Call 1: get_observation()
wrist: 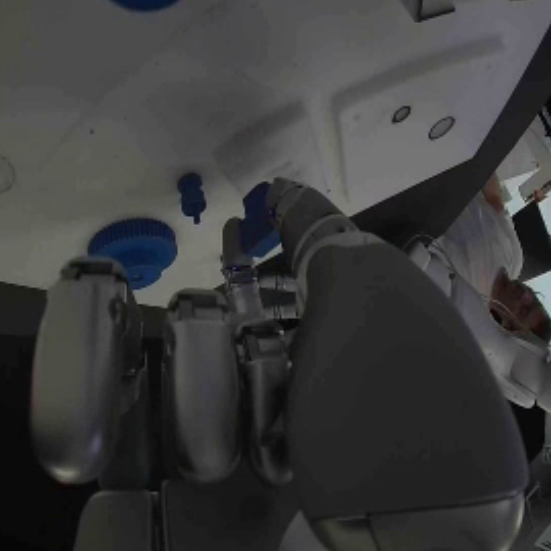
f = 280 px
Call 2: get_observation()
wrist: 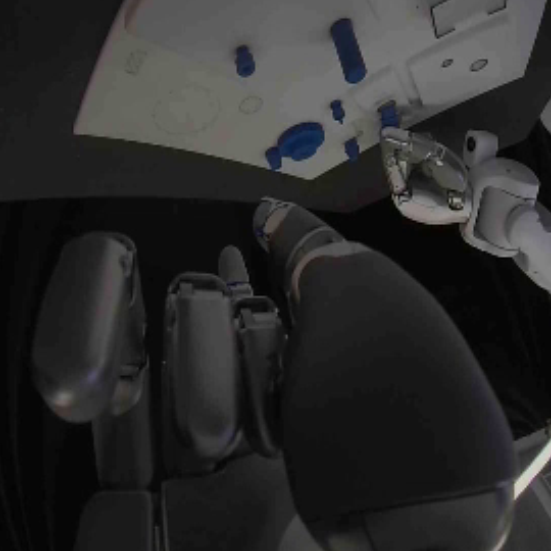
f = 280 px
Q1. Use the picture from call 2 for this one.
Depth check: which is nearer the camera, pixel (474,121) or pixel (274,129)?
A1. pixel (274,129)

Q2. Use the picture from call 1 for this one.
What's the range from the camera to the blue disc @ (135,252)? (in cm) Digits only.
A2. 16.4

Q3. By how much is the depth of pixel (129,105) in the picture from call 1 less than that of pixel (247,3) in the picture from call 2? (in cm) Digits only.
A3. 4.0

